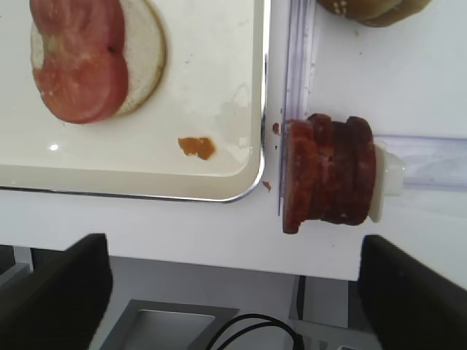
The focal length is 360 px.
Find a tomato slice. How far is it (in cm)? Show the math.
Position in the image: (82, 79)
Edges: (43, 62), (123, 58)
Size in pixels = √((123 − 43)² + (62 − 58)²) = 80 px
True size ≈ 5.3 cm
Depth = focal length × true size / size in pixels = 360 × 5.3 / 80 = 23.9 cm
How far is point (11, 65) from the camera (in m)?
0.25
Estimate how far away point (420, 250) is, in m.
0.24
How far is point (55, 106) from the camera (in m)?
0.23
